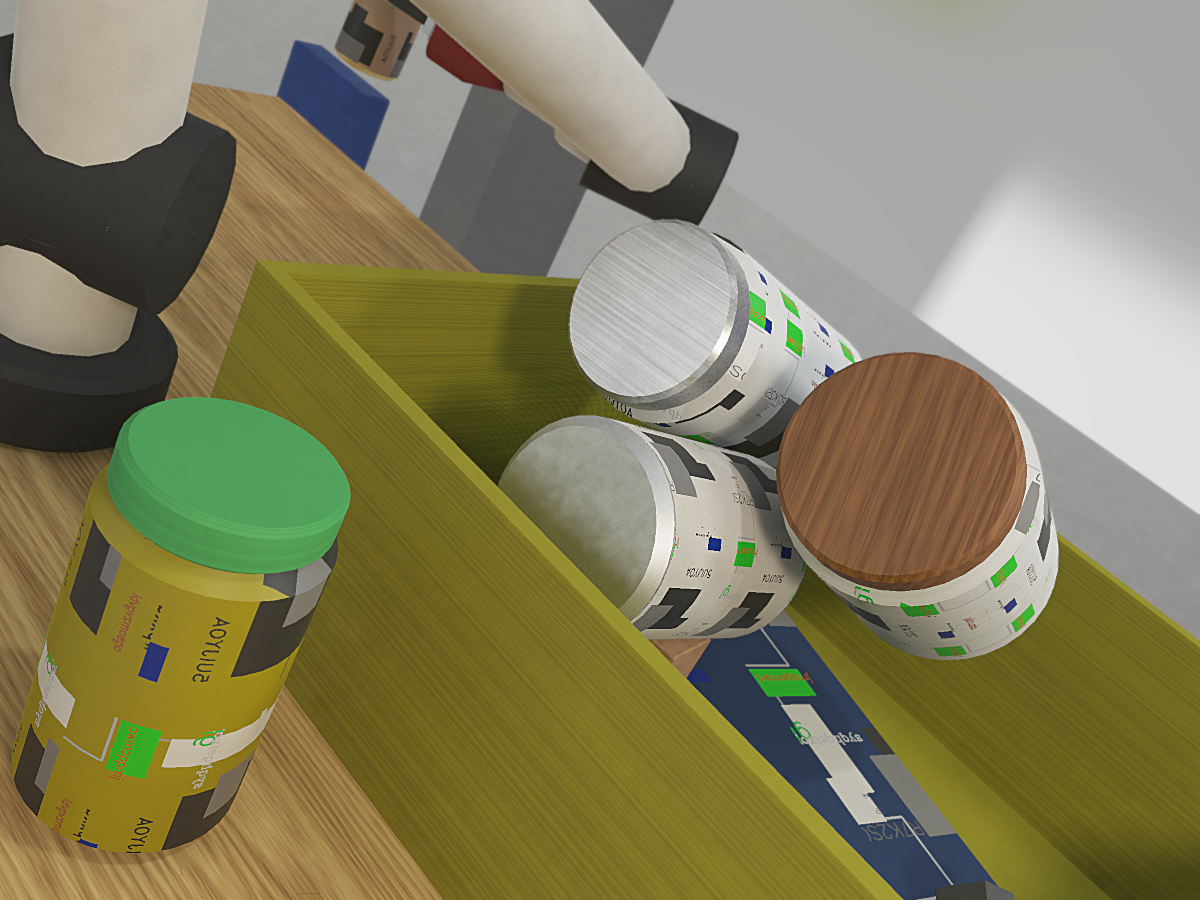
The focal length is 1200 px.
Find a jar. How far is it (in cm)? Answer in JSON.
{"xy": [177, 622], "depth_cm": 29.7}
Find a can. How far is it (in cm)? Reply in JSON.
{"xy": [661, 525], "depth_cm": 37.2}
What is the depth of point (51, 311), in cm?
46.1
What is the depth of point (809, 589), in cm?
62.2
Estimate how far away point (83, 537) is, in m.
0.304
